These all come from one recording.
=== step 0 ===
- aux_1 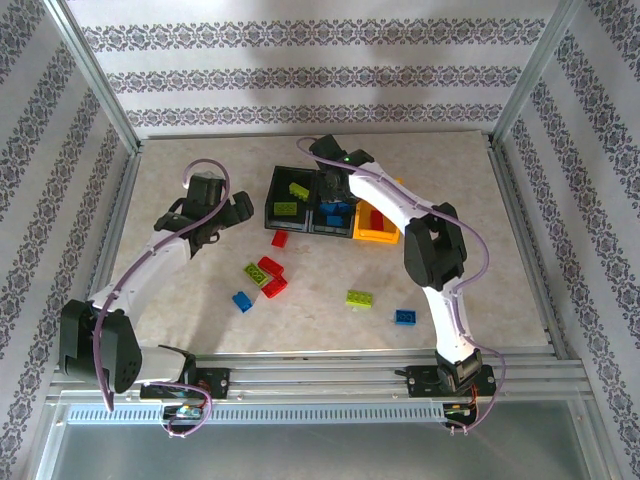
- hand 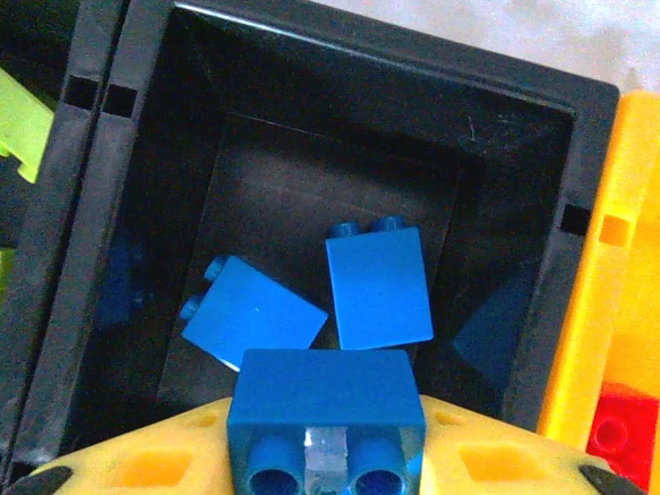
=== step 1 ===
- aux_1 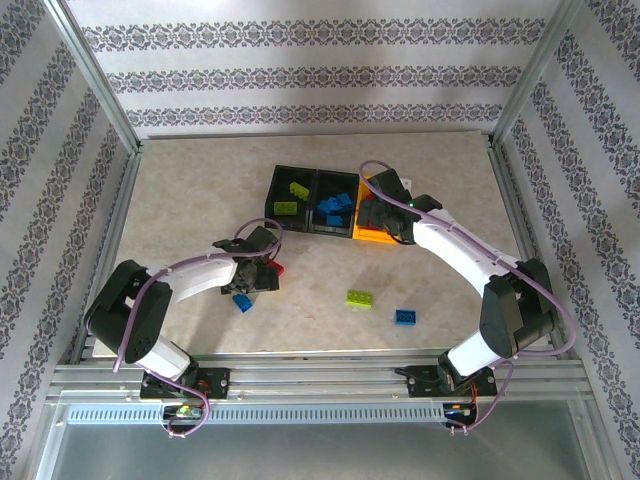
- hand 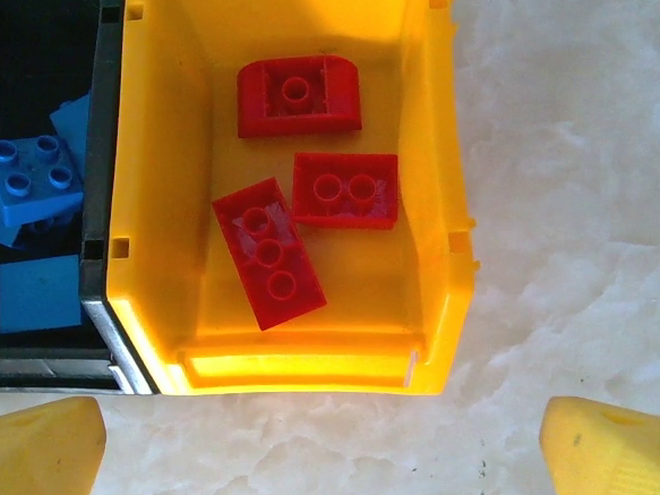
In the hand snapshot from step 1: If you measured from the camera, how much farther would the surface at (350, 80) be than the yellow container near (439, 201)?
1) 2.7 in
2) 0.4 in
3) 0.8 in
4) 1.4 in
1
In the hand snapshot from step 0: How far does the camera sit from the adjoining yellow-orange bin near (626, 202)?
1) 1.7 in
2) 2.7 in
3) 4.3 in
3
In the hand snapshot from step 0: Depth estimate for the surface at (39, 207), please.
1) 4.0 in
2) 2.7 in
1
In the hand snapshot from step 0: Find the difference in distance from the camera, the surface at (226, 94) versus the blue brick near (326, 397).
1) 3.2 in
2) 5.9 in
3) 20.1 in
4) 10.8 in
1
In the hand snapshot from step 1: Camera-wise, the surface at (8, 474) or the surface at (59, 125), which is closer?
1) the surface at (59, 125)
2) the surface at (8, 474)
2
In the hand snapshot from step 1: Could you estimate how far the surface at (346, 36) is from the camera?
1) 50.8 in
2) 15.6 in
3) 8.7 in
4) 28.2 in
3
